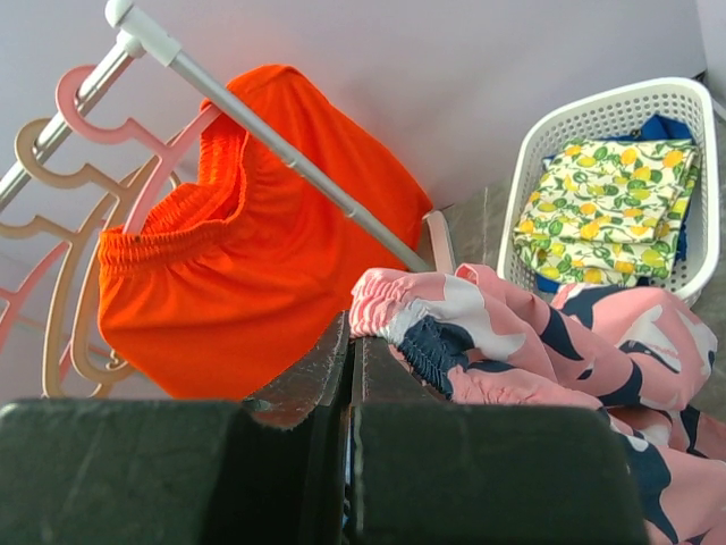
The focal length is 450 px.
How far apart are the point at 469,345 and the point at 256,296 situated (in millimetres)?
433

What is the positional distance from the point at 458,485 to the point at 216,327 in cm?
52.8

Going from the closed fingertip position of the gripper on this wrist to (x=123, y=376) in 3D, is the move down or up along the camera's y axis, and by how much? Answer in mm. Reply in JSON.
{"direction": "down", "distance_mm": 105}

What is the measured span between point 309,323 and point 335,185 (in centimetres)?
19.4

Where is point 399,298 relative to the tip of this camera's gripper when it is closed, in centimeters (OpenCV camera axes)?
(1.4, -1.0, -1.0)

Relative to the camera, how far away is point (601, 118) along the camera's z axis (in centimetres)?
66.5

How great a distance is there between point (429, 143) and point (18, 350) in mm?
828

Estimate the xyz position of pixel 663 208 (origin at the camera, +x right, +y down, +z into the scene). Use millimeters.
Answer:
(352, -75, 534)

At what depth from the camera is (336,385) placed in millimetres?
87

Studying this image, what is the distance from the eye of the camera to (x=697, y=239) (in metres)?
0.513

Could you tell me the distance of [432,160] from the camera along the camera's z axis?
2.615ft

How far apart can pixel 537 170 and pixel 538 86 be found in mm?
132

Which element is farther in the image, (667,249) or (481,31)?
(481,31)

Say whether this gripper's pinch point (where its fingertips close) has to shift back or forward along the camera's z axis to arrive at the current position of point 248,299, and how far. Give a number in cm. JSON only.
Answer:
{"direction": "forward", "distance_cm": 39.1}

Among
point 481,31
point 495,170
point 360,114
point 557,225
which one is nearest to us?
point 557,225

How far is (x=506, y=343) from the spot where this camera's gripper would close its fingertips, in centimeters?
5.6

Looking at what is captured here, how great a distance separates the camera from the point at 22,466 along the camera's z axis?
31 mm

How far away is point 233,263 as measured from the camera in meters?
0.525

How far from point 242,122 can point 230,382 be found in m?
0.302

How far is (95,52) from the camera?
1.893 feet

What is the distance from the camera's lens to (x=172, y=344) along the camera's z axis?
49.0 cm

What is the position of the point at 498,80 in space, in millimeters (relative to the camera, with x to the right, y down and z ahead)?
(195, -293, 683)

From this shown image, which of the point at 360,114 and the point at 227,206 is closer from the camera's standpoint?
the point at 227,206

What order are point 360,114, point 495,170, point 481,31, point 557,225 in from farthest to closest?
point 495,170, point 360,114, point 481,31, point 557,225

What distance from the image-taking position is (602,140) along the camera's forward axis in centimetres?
66.9

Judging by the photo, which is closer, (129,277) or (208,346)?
(129,277)

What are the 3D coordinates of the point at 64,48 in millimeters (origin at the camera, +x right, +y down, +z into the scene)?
(-403, -290, 577)
